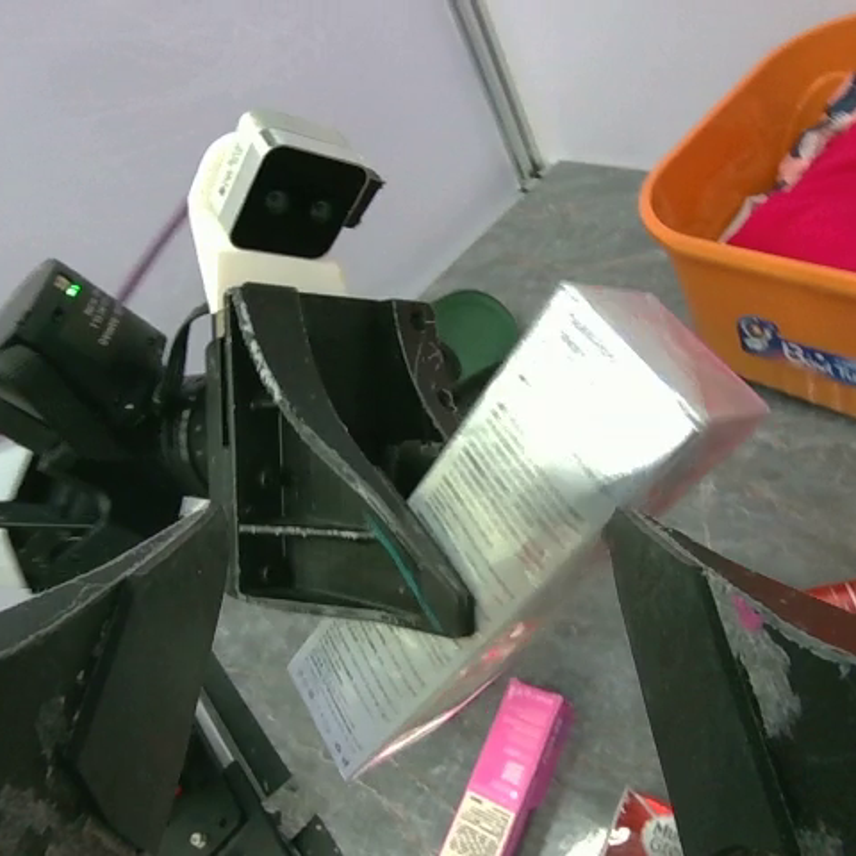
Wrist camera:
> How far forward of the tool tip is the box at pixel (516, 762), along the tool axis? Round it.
4 centimetres.
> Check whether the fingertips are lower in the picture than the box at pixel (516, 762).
No.
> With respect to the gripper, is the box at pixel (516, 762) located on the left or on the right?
Right.
